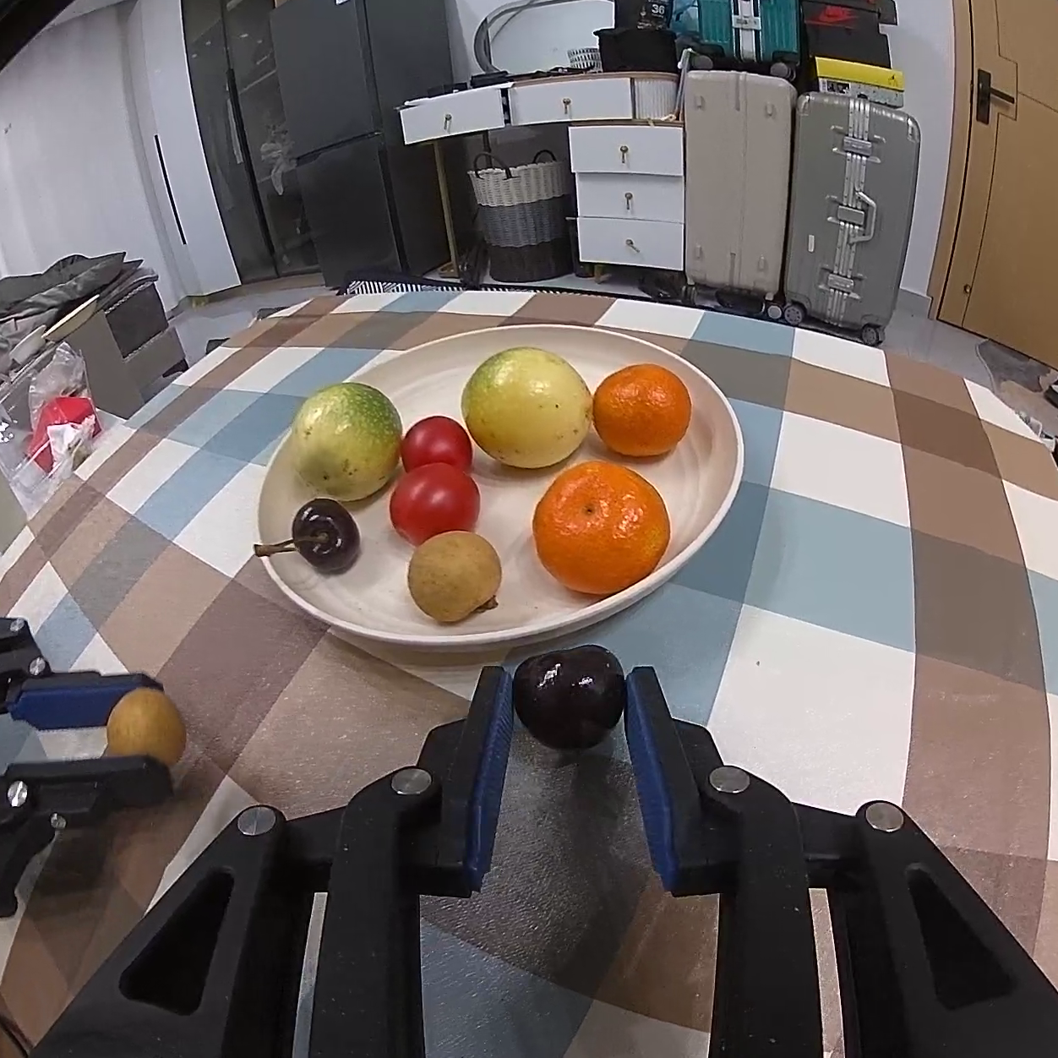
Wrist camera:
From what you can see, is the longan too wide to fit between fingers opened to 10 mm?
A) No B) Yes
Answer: B) Yes
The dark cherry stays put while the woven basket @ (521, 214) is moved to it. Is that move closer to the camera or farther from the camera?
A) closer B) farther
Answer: A) closer
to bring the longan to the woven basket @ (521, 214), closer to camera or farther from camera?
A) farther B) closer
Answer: A) farther
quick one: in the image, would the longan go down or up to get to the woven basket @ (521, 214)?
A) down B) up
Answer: B) up
